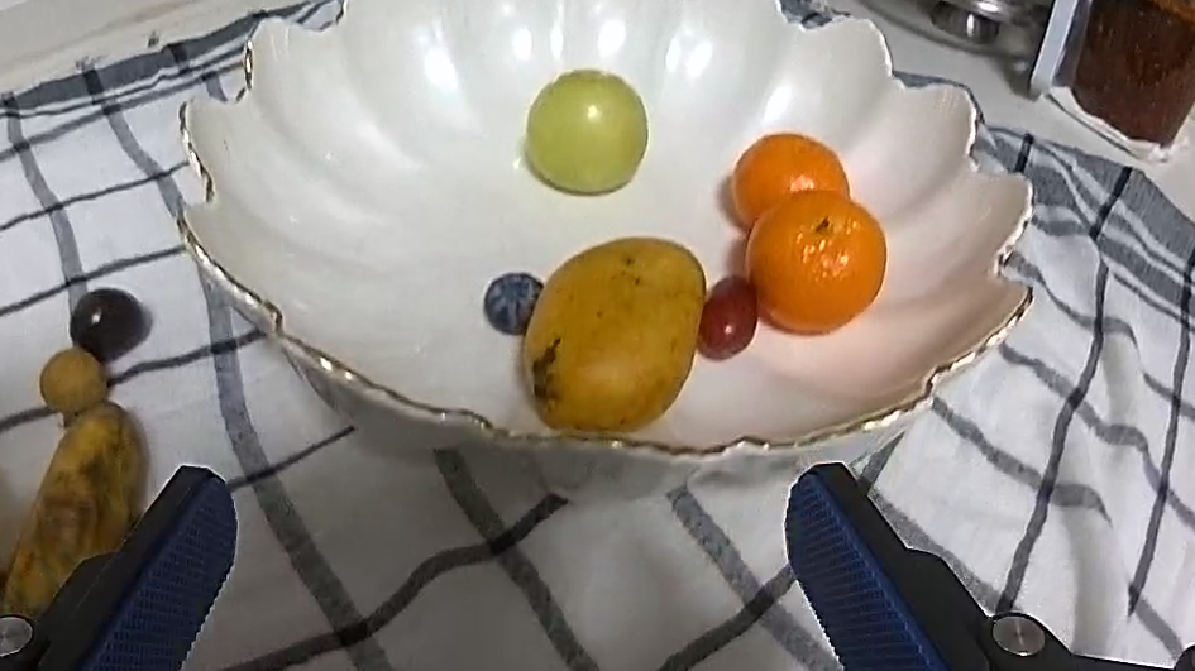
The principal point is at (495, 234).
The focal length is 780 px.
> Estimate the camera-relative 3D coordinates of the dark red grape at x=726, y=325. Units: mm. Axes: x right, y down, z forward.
67, 22, 235
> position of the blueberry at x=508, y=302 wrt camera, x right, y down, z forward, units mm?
0, 15, 247
